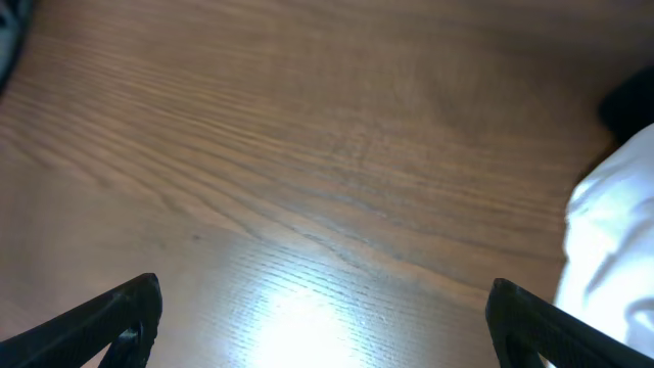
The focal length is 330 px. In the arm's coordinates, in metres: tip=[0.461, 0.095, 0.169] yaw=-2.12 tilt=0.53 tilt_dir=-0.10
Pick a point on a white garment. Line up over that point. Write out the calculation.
White garment: at (605, 294)
Going straight down, the gripper lands at: (379, 236)
Offset right in the picture ≈ 0.138 m
Offset up in the picture ≈ -0.027 m
Picture right, in the arm's axes = (cos(yaw), sin(yaw)) = (cos(-2.12), sin(-2.12)) = (-0.522, -0.853)
Picture up, in the arm's axes = (-sin(yaw), cos(yaw)) = (0.853, -0.522)
Move = offset right × picture right + offset up × picture up = 0.138 × (-0.522, -0.853) + (-0.027) × (0.853, -0.522) = (-0.095, -0.104) m
Target = tip + move = (0.461, 0.095) + (-0.095, -0.104) = (0.366, -0.009) m
Length of the move = √((-0.095)² + (-0.104)²) = 0.141 m
Lined up before moving (within 0.02 m)? 0.141 ≥ 0.02, so no
